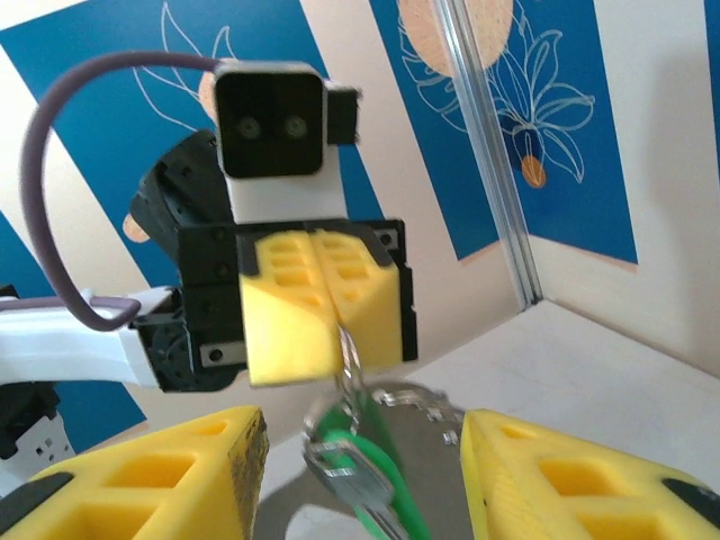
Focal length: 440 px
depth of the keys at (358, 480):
10.8 cm
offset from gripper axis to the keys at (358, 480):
0.1 cm left, then 2.3 cm down
